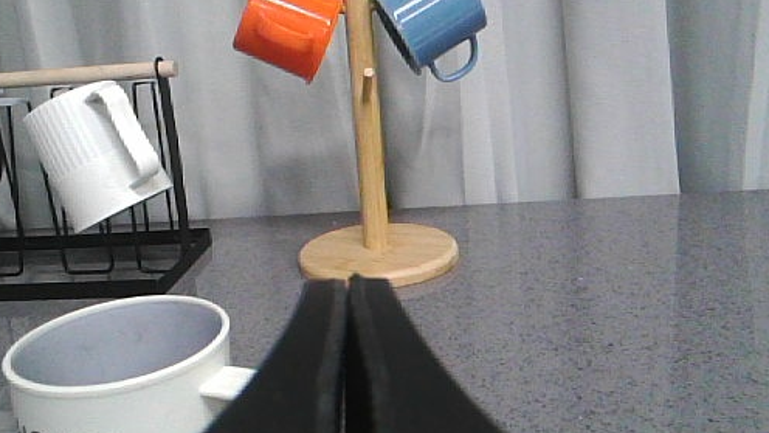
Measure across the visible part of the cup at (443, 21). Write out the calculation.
Actual size ≈ 7.2 cm
Edges: (397, 47), (480, 1)
Apparent size = √((480 − 397)² + (47 − 1)²) = 95 px
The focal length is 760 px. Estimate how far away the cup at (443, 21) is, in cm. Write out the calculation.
Depth = focal length × actual size / apparent size = 760 × 7.2 / 95 = 57.6 cm
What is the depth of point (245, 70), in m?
0.801
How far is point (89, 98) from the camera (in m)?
0.575
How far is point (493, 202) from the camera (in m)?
0.785
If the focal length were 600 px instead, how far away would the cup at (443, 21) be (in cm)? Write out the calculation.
Depth = focal length × actual size / apparent size = 600 × 7.2 / 95 = 45.5 cm
